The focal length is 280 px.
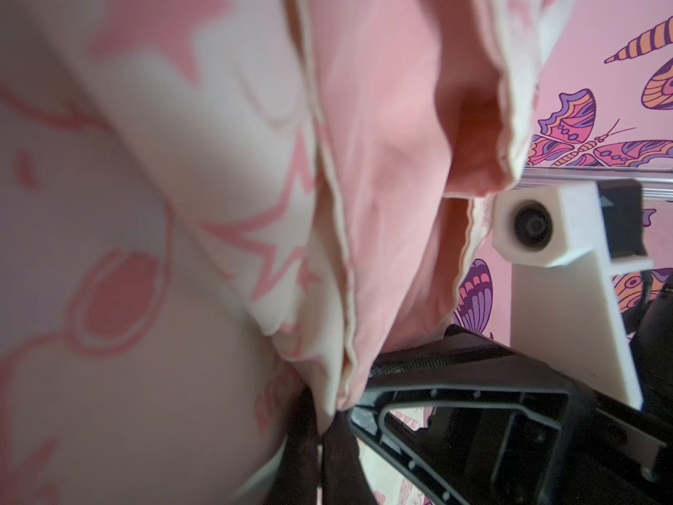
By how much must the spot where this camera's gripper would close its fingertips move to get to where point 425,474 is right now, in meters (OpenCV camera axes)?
(0.038, 0.031, 0.015)

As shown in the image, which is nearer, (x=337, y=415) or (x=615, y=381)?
(x=337, y=415)

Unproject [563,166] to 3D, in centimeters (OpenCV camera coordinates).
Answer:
(43.6, -15.7, 56.5)

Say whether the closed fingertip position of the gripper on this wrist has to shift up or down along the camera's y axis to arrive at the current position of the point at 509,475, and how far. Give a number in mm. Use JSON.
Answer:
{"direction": "down", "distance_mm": 31}

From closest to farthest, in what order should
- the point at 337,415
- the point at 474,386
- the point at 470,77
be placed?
the point at 470,77, the point at 337,415, the point at 474,386

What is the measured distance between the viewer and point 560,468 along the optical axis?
108 mm

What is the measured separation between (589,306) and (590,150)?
55.0 cm

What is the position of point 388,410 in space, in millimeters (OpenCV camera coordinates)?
(19, 55, 106)

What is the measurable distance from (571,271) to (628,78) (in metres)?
0.443

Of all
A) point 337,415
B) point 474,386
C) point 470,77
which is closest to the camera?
point 470,77

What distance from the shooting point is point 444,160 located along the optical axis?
2.47 inches

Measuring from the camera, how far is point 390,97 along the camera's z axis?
50 millimetres

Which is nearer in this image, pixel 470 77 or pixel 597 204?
pixel 470 77

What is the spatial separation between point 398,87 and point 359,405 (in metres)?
0.095

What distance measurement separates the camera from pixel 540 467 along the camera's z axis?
0.107 metres

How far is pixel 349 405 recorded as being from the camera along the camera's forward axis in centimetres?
8.9

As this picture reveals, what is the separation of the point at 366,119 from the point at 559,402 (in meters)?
0.121

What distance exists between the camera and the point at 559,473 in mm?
108

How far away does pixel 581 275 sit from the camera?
121 millimetres

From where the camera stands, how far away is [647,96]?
403 mm

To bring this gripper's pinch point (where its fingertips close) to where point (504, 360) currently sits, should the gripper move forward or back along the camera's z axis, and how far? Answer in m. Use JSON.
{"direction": "forward", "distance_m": 0.022}

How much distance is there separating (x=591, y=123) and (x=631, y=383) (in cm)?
51.4

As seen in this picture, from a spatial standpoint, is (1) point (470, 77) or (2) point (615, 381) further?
(2) point (615, 381)

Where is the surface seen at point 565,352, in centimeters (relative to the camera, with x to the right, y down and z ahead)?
(10.0, 4.1, 13.0)

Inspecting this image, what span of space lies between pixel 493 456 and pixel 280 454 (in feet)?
0.279

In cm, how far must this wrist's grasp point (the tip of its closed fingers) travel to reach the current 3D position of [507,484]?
7.9

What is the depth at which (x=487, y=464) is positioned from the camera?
114 mm
